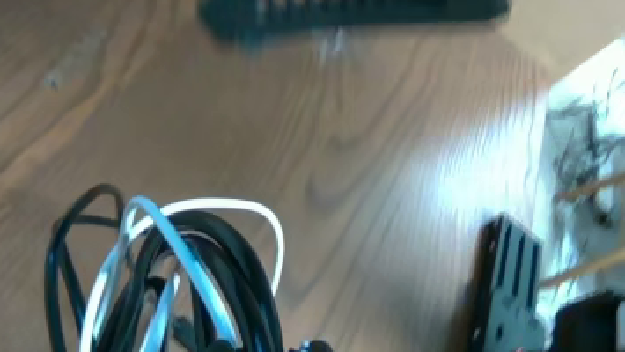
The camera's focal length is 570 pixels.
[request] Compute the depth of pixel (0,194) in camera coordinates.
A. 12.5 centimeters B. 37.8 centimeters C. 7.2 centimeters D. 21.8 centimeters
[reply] B
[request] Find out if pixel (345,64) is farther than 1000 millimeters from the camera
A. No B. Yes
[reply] A
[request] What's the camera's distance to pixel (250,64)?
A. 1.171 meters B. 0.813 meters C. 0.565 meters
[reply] C
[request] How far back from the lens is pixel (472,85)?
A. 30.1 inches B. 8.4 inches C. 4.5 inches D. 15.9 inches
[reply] A
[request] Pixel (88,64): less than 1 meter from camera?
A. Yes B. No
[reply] A
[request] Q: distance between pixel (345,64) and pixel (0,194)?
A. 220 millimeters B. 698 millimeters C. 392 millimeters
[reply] C
